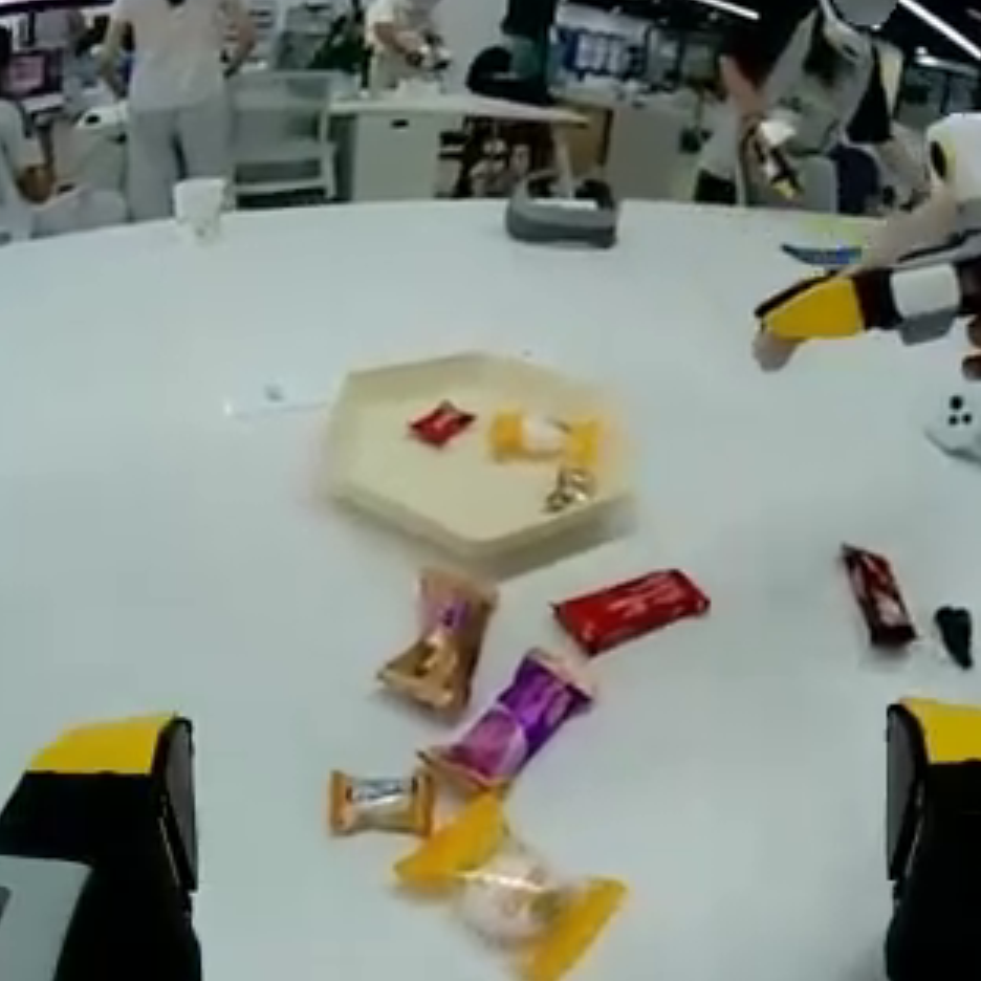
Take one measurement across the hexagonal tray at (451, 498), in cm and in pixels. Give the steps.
Real span ≈ 19.6 cm
Edges: (328, 462), (627, 462)
Span in the image = 627 − 328 = 299 px
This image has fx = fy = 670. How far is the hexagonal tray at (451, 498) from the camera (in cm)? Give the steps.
Distance from the camera = focal length × real span ÷ span in the image = 670 × 19.6 ÷ 299 = 43.9 cm
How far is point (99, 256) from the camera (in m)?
0.736
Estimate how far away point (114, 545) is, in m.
0.330
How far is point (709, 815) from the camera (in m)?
0.242
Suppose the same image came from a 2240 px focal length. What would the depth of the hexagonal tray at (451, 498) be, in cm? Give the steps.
Distance from the camera = focal length × real span ÷ span in the image = 2240 × 19.6 ÷ 299 = 146.8 cm
